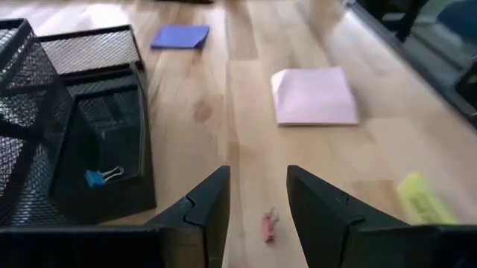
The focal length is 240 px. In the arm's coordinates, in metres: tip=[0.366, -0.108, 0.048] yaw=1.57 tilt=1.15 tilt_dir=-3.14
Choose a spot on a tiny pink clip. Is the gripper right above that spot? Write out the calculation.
Tiny pink clip: pixel (267, 225)
Where the gripper would land: (258, 239)
Gap right in the picture ≈ 0.007 m
Gap up in the picture ≈ 0.010 m
Picture right, in the arm's axes = (cos(yaw), sin(yaw)) = (cos(1.57), sin(1.57)) = (0.001, 1.000)
Picture up, in the arm's axes = (-sin(yaw), cos(yaw)) = (-1.000, 0.001)
Move = gap right * picture right + gap up * picture up = 0.007 * (0.001, 1.000) + 0.010 * (-1.000, 0.001) = (-0.010, 0.007) m
New position = tip + move = (0.366, -0.108) + (-0.010, 0.007) = (0.356, -0.101) m
Length of the move = sqrt((-0.010)^2 + 0.007^2) = 0.012 m
Lined up (within 0.02 m)? 0.012 < 0.02, so yes
